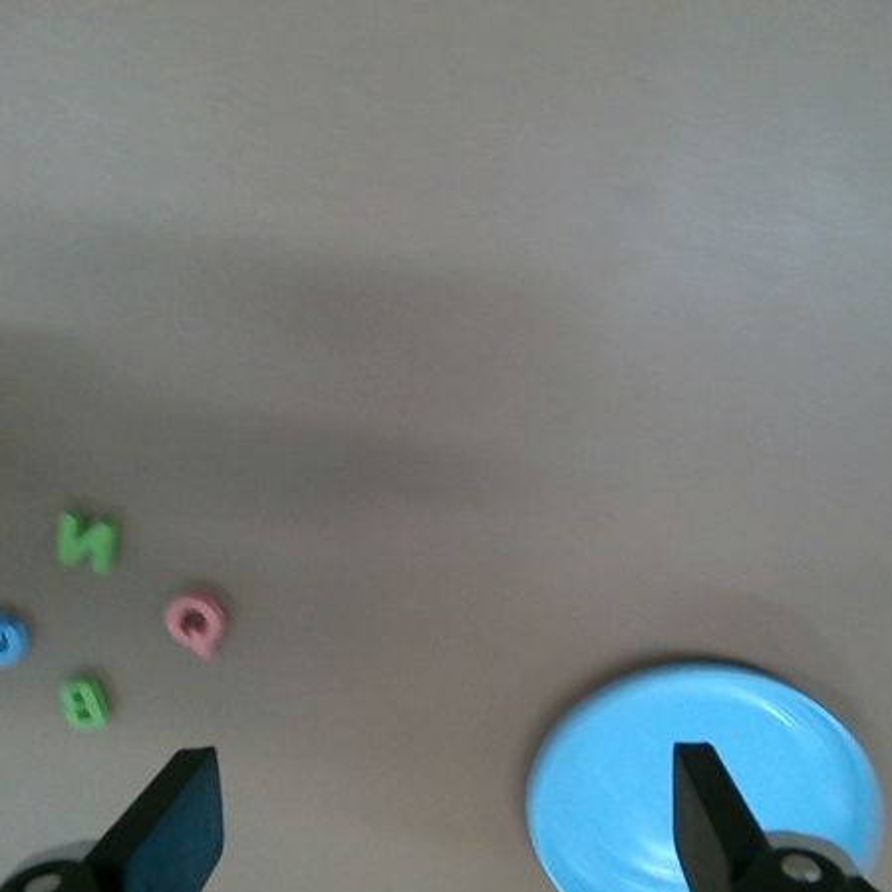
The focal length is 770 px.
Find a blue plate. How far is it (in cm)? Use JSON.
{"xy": [600, 785], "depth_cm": 46.3}
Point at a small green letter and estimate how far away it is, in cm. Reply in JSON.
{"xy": [84, 537], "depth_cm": 44.1}
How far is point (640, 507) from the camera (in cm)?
42.0
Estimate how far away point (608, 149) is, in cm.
37.1
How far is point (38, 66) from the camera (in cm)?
37.9
